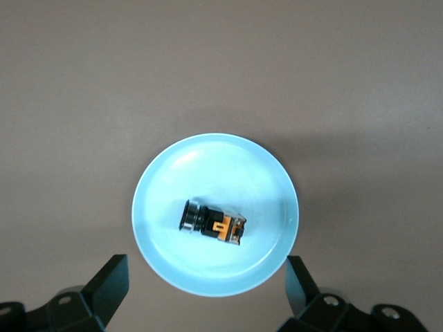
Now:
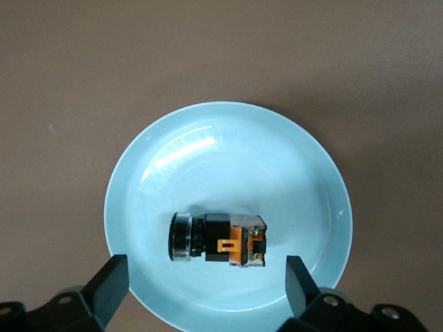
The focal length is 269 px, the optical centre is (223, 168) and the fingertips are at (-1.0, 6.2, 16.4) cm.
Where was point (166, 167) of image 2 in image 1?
[185, 167]
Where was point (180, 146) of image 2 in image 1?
[198, 156]
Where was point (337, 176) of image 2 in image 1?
[294, 198]
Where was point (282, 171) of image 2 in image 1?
[261, 188]
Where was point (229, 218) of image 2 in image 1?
[222, 210]
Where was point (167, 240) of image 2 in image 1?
[180, 216]
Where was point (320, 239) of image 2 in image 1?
[275, 236]
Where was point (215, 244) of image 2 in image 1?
[212, 224]
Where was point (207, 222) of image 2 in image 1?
[208, 210]
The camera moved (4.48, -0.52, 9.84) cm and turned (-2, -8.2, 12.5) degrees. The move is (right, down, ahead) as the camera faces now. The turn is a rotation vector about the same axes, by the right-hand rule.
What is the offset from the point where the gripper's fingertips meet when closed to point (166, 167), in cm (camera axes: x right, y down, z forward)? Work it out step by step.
Match in image 1: (185, 167)
Lens distortion: small
Without the rotation = (185, 167) rotated by (2, 8.2, -12.5) degrees = (223, 162)
Shift in x = 223 - 166 = 57 px
Pixels from centre = 223 - 223 = 0 px
Depth = (focal length × move right - pixels from centre × move ahead) / shift = (269 × 4.48 - 0 × 9.84) / 57 = (1205.12 - 0) / 57 = 1205.12 / 57 = 21.1 cm
Right of the camera = (x - centre x) × depth / focal length = (166 - 223) × 21.1 / 269 = -4.5 cm
Down from the camera = (y - centre y) × depth / focal length = (167 - 168) × 21.1 / 269 = -0.1 cm
From the fingertips = (right, down, depth) - fingertips = (-4.5, -0.1, 21.1) - (-1.0, 6.2, 16.4) = (-3.5, -6.3, 4.7) cm
Between the fingers? no
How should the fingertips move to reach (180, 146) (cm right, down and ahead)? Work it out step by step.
Match in image 1: (198, 156)
Lens distortion: small
Without the rotation = (198, 156) rotated by (2, 8.2, -12.5) degrees = (233, 148)
Shift in x = 233 - 180 = 53 px
Pixels from centre = 233 - 223 = 10 px
Depth = (focal length × move right - pixels from centre × move ahead) / shift = (269 × 4.48 - 10 × 9.84) / 53 = (1205.12 - 98.4) / 53 = 1106.72 / 53 = 20.9 cm
Right of the camera = (x - centre x) × depth / focal length = (180 - 223) × 20.9 / 269 = -3.3 cm
Down from the camera = (y - centre y) × depth / focal length = (146 - 168) × 20.9 / 269 = -1.7 cm
From the fingertips = (right, down, depth) - fingertips = (-3.3, -1.7, 20.9) - (-1.0, 6.2, 16.4) = (-2.3, -7.9, 4.5) cm
Between the fingers? no
